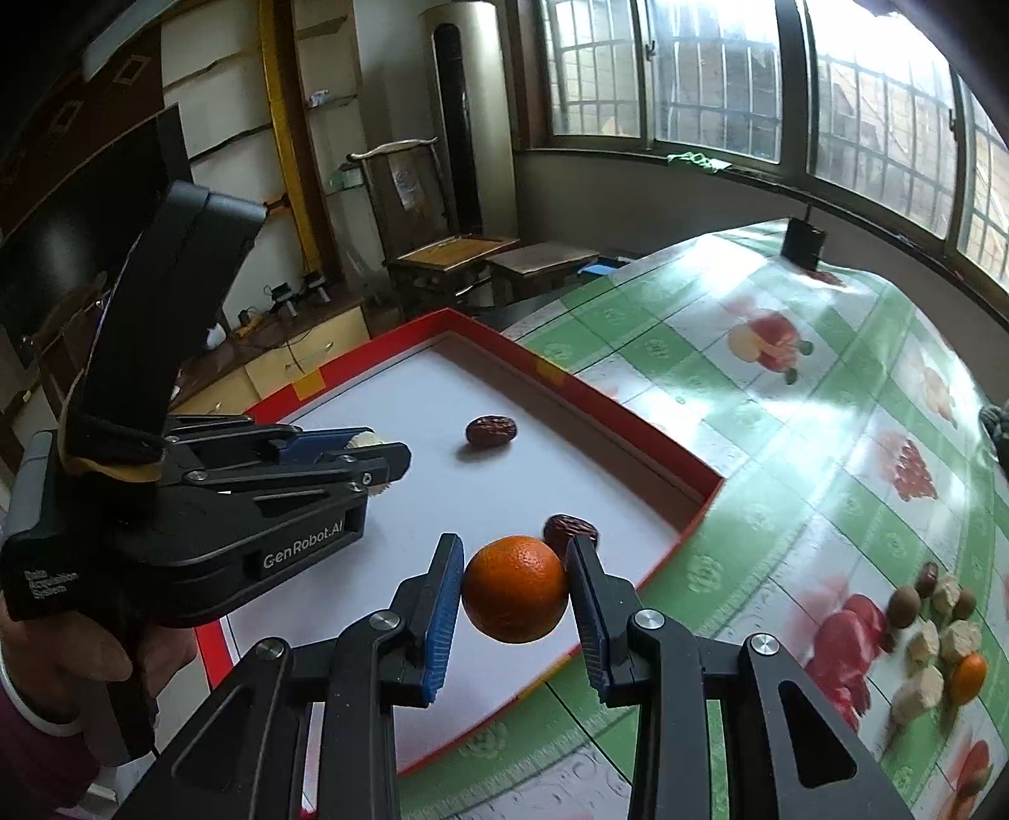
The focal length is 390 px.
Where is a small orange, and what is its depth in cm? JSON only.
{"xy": [513, 582], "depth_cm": 10.5}
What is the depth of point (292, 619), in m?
0.166
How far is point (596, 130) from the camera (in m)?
1.415
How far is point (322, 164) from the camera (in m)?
1.304
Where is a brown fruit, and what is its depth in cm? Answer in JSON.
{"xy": [489, 431], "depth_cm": 23.1}
